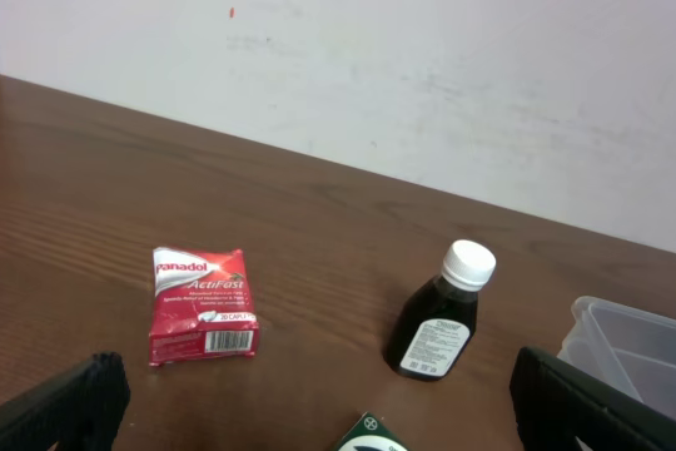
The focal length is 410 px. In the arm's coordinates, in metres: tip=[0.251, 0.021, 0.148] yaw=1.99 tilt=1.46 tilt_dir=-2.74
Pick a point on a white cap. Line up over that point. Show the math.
White cap: at (470, 262)
Going straight down, the gripper lands: below the image
Gap right in the image: about 0.115 m
Gap up in the image: about 0.141 m
Image right, in the arm's axes = (cos(yaw), sin(yaw)) = (cos(1.99), sin(1.99)) = (-0.407, 0.913)
Image up, in the arm's axes = (-sin(yaw), cos(yaw)) = (-0.913, -0.407)
Move = gap right * image right + gap up * image up = 0.115 * (-0.407, 0.913) + 0.141 * (-0.913, -0.407) = (-0.176, 0.048) m
Goal = tip + move = (0.251, 0.021) + (-0.176, 0.048) = (0.075, 0.069) m
Distance to move = sqrt((-0.176)^2 + 0.048^2) = 0.182 m
Lined up before moving (within 0.02 m)? 0.182 >= 0.02, so no
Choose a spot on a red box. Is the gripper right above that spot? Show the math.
Red box: at (204, 327)
Going straight down, the gripper lands: below the image
Gap right in the image: about -0.039 m
Gap up in the image: about 0.126 m
Image right, in the arm's axes = (cos(yaw), sin(yaw)) = (cos(1.99), sin(1.99)) = (-0.407, 0.913)
Image up, in the arm's axes = (-sin(yaw), cos(yaw)) = (-0.913, -0.407)
Move = gap right * image right + gap up * image up = -0.039 * (-0.407, 0.913) + 0.126 * (-0.913, -0.407) = (-0.099, -0.087) m
Goal = tip + move = (0.251, 0.021) + (-0.099, -0.087) = (0.152, -0.066) m
Distance to move = sqrt((-0.099)^2 + (-0.087)^2) = 0.132 m
Lined up (within 0.02 m)? 0.132 >= 0.02, so no
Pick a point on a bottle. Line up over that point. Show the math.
Bottle: at (436, 325)
Going straight down, the gripper lands: below the image
Gap right in the image: about 0.113 m
Gap up in the image: about 0.135 m
Image right, in the arm's axes = (cos(yaw), sin(yaw)) = (cos(1.99), sin(1.99)) = (-0.407, 0.913)
Image up, in the arm's axes = (-sin(yaw), cos(yaw)) = (-0.913, -0.407)
Move = gap right * image right + gap up * image up = 0.113 * (-0.407, 0.913) + 0.135 * (-0.913, -0.407) = (-0.169, 0.048) m
Goal = tip + move = (0.251, 0.021) + (-0.169, 0.048) = (0.082, 0.069) m
Distance to move = sqrt((-0.169)^2 + 0.048^2) = 0.176 m
Lined up before moving (within 0.02 m)? 0.176 >= 0.02, so no
